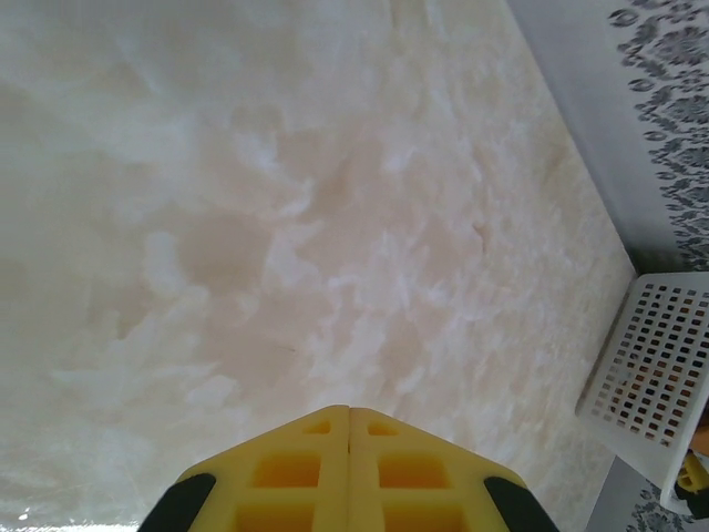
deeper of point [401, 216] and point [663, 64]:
point [663, 64]
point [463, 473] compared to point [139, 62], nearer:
point [463, 473]
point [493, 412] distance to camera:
36.3cm
